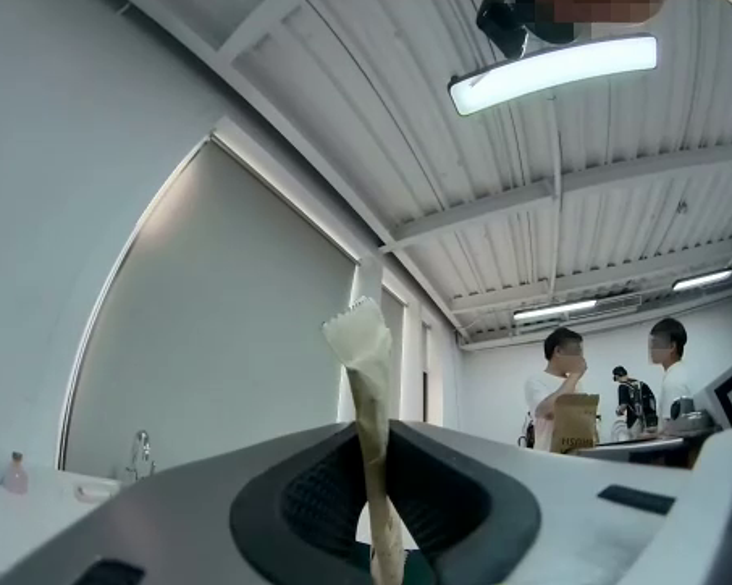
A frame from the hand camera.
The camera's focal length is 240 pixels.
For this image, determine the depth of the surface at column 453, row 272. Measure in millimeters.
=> I'd say 2969 mm.
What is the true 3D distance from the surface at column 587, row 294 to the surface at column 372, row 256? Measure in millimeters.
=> Approximately 3295 mm.
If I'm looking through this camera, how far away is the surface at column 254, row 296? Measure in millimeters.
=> Somewhere near 1370 mm.
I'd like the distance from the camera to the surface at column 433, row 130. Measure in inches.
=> 58.9 in, roughly.
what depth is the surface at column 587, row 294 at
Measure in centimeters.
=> Somewhere near 284.8 cm.
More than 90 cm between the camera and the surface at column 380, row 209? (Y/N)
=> Y.
